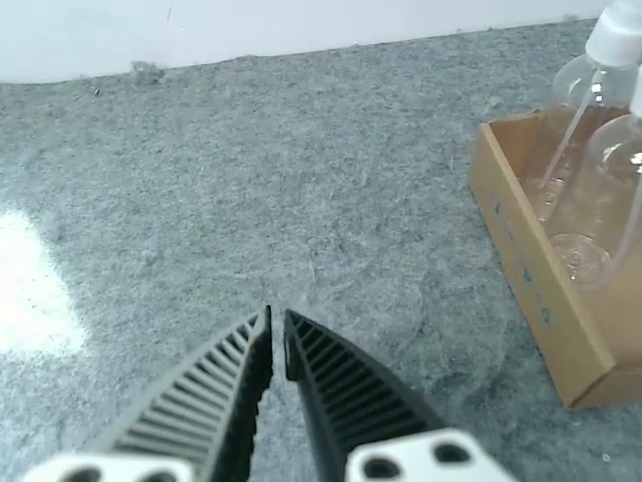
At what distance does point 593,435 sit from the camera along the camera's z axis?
8.71 inches

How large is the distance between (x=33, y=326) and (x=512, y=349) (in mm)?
309

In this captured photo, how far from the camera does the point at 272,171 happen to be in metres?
0.37

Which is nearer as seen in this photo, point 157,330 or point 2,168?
point 157,330

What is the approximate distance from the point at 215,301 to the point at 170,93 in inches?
9.71

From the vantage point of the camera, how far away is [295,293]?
0.972ft

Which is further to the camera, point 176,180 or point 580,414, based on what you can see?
point 176,180

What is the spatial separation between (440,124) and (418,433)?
1.104 feet

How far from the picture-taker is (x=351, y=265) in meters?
0.30

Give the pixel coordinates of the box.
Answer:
[532, 291]

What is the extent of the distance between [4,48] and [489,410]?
1.869 ft

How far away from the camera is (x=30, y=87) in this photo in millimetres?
488

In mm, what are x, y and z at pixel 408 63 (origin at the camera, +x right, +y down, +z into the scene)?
(83, -173, 431)

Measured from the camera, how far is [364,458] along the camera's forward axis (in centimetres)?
7.1

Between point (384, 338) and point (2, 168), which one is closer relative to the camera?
point (384, 338)

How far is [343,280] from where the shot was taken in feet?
0.98

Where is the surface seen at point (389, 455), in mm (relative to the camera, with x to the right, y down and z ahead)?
(11, 33, 71)

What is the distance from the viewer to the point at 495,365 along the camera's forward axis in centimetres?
24.6
